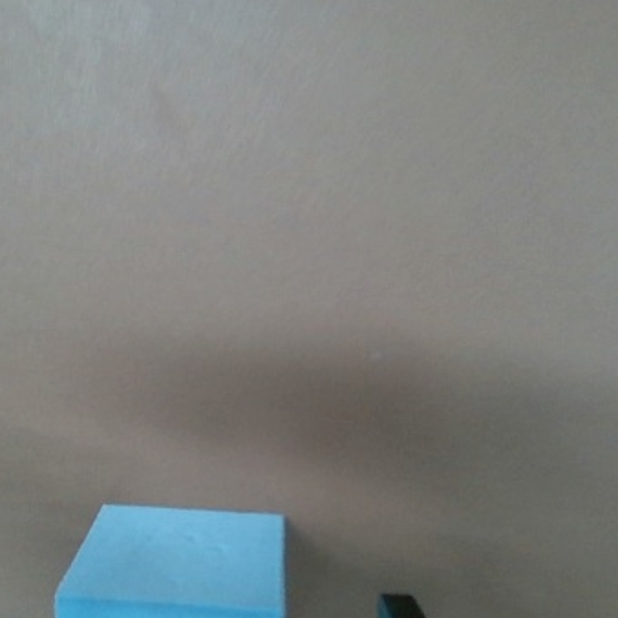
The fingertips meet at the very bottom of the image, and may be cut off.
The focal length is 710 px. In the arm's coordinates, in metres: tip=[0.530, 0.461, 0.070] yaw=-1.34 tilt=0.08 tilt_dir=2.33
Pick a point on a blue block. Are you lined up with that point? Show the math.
Blue block: pixel (170, 604)
Going straight down, the gripper lands at: (203, 494)
Gap right in the picture ≈ -0.004 m
Gap up in the picture ≈ -0.007 m
Picture right, in the arm's axes = (cos(yaw), sin(yaw)) = (cos(-1.34), sin(-1.34)) = (0.229, -0.973)
Picture up, in the arm's axes = (-sin(yaw), cos(yaw)) = (0.973, 0.229)
Move = gap right × picture right + gap up × picture up = -0.004 × (0.229, -0.973) + (-0.007) × (0.973, 0.229) = (-0.008, 0.002) m
New position = tip + move = (0.530, 0.461) + (-0.008, 0.002) = (0.522, 0.463) m
Length of the move = √((-0.008)² + 0.002²) = 0.008 m
Lined up (within 0.02 m)? 0.008 < 0.02, so yes
